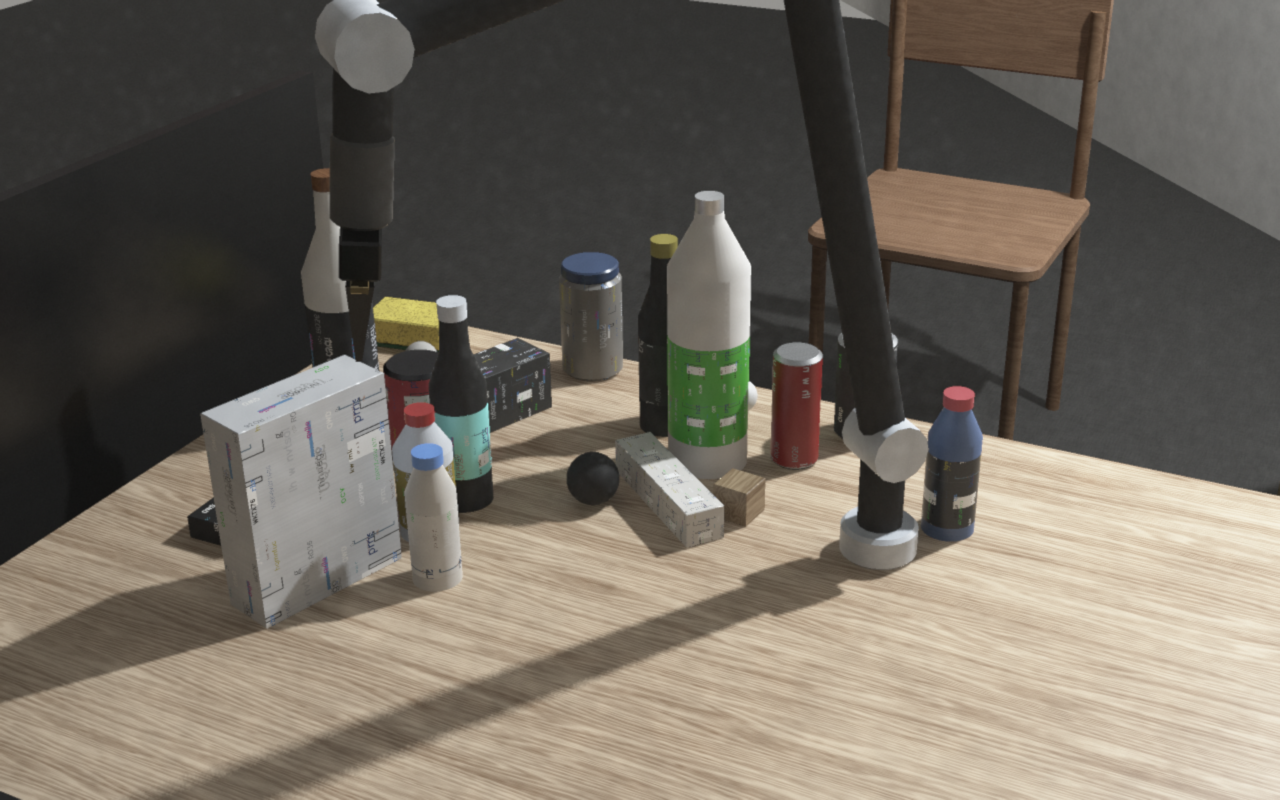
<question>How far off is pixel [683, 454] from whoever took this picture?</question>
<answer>5.7 feet.</answer>
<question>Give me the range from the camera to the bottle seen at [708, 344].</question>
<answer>5.5 feet.</answer>
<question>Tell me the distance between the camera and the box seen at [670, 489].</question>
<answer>5.4 feet.</answer>
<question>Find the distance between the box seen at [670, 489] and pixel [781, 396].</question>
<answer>0.6 feet.</answer>
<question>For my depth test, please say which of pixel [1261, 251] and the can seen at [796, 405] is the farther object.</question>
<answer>Pixel [1261, 251].</answer>
